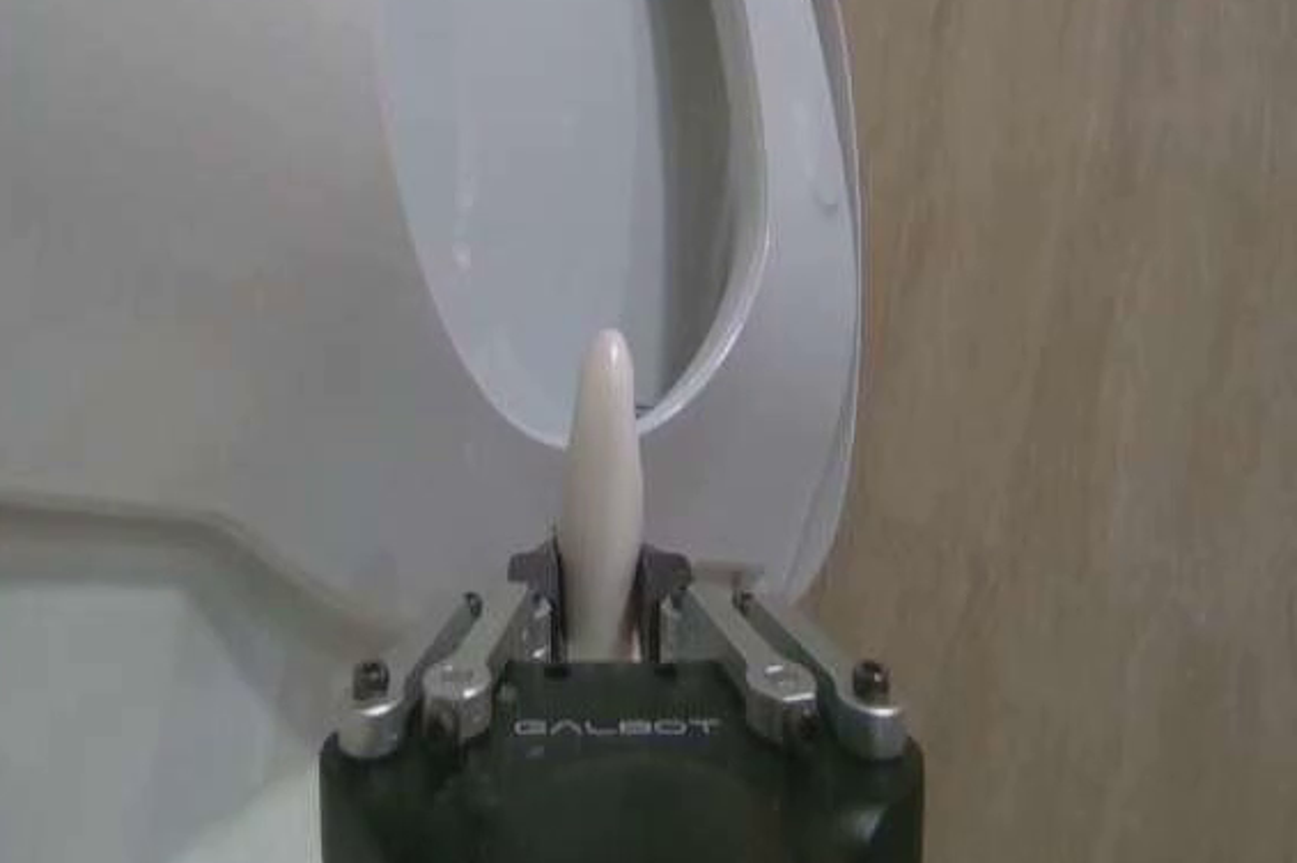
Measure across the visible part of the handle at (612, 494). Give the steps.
True size ≈ 2.1 cm
Edge pixels: (563, 494), (643, 494)
Apparent size = 643 − 563 = 80 px
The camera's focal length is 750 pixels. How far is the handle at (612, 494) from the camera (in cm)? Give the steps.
Depth = focal length × true size ÷ apparent size = 750 × 2.1 ÷ 80 = 19.7 cm
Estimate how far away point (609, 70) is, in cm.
38.2
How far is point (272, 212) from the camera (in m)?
0.208
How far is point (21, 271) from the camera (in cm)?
17.8
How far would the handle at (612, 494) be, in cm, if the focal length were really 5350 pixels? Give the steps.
Depth = focal length × true size ÷ apparent size = 5350 × 2.1 ÷ 80 = 140.4 cm
